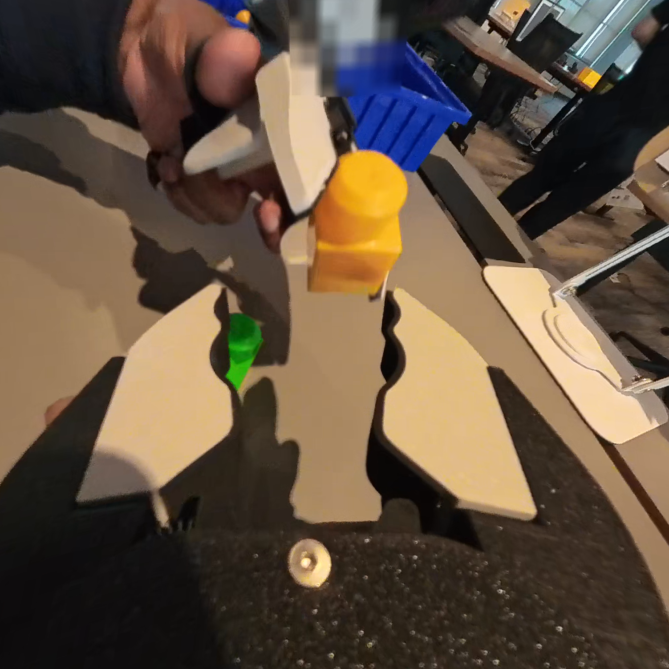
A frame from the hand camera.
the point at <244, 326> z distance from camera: 21 centimeters
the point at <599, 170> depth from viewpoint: 162 centimeters
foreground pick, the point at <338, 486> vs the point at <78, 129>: the point at <338, 486>
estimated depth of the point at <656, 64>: 137 centimeters
